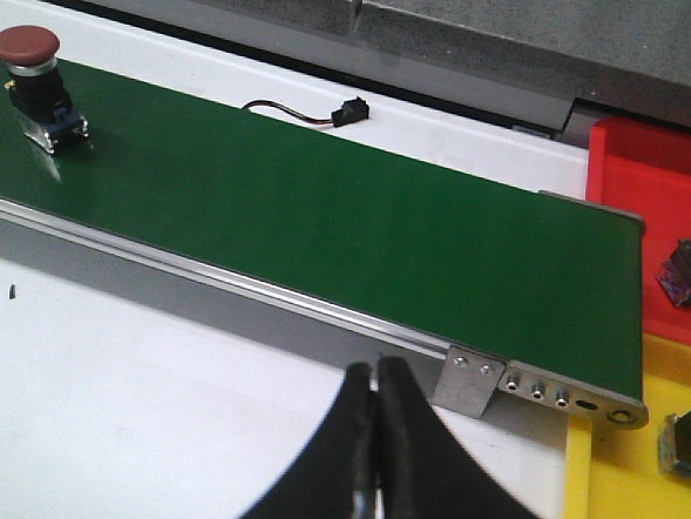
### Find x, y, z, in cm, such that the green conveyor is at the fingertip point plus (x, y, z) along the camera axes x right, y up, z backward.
[8.4, 1.6, -25.6]

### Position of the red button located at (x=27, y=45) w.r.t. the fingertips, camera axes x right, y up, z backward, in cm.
[-21.5, 15.7, -24.2]

